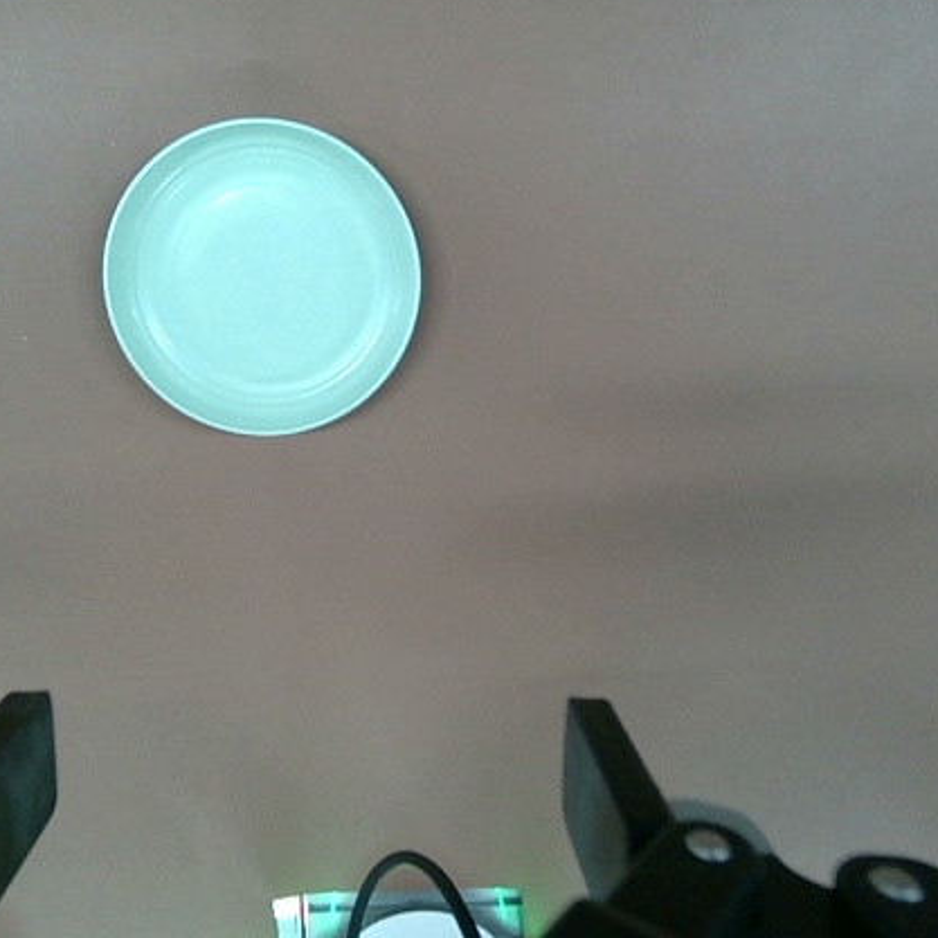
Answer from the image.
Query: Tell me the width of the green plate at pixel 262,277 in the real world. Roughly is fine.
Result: 200 mm
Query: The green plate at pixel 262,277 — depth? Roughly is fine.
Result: 566 mm
